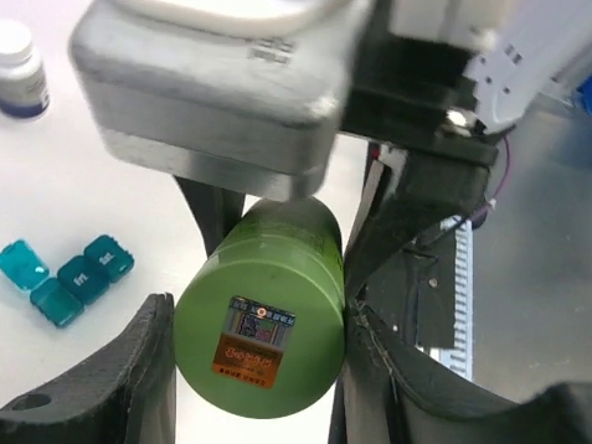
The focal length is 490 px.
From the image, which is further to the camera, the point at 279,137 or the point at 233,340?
the point at 233,340

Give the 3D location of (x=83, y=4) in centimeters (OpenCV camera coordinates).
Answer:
(-25.0, -25.6, 57.3)

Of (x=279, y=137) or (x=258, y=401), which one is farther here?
(x=258, y=401)

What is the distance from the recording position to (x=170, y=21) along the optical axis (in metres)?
0.07

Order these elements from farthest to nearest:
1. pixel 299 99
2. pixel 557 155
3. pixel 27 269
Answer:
pixel 557 155
pixel 27 269
pixel 299 99

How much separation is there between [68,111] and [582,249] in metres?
0.64

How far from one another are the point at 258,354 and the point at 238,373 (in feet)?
0.15

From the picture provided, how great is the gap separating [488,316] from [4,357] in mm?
481

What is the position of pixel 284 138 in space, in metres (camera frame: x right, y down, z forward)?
(-0.002, -0.012, 0.071)

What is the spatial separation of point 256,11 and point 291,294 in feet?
0.27

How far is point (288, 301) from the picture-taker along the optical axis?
0.13 m

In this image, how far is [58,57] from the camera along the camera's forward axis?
52.7 centimetres

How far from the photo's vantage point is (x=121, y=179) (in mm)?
485

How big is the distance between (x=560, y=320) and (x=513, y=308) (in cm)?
6.6

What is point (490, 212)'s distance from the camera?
0.62m

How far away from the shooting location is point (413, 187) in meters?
0.13

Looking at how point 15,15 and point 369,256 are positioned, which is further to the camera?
point 15,15

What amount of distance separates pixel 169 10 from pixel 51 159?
1.511 ft

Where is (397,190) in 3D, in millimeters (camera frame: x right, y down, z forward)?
(27, -8, 134)

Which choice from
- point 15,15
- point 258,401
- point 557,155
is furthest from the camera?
point 557,155

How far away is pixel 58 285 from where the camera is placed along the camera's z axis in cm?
39.8

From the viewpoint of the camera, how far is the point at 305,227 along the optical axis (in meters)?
0.18

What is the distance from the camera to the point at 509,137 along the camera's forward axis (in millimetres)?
701
